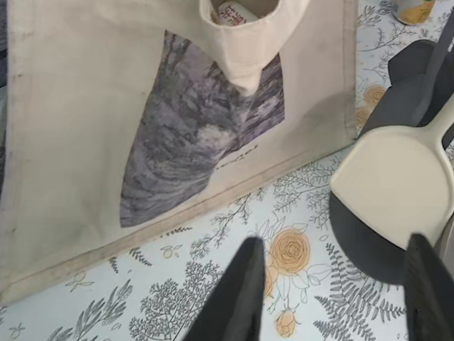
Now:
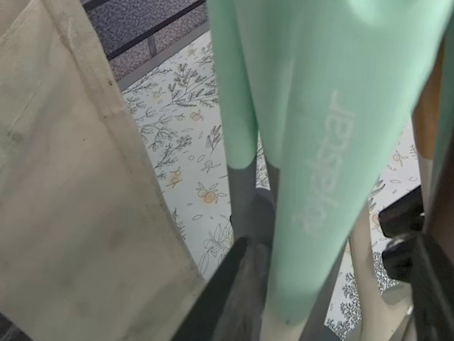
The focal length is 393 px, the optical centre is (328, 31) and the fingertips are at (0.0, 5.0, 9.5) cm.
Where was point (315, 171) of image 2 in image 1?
out of view
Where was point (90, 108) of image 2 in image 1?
out of view
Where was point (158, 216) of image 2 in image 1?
[348, 40]
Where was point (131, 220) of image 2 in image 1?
[333, 37]
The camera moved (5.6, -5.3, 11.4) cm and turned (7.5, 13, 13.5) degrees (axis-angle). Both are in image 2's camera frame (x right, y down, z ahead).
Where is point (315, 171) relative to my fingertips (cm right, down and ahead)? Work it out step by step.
In image 1: out of view, so can't triangulate
Depth by eye ≈ 6.5 cm
Right of the camera = (x - centre x) · depth / focal length = (315 - 328) · 6.5 / 393 = -0.2 cm
Down from the camera = (y - centre y) · depth / focal length = (171 - 31) · 6.5 / 393 = 2.3 cm
From the fingertips = (right, down, depth) - fingertips = (-0.2, 2.3, 6.5) - (0.0, 5.0, 9.5) = (-0.2, -2.7, -3.0) cm
Between the fingers? no
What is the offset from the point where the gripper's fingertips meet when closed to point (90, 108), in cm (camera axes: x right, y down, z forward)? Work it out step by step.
In image 1: out of view, so can't triangulate
Depth by eye ≈ 21.3 cm
Right of the camera ≈ -12.9 cm
Down from the camera ≈ 3.9 cm
From the fingertips = (right, down, depth) - fingertips = (-12.9, 3.9, 21.3) - (0.0, 5.0, 9.5) = (-12.9, -1.1, 11.8) cm
Between the fingers? no
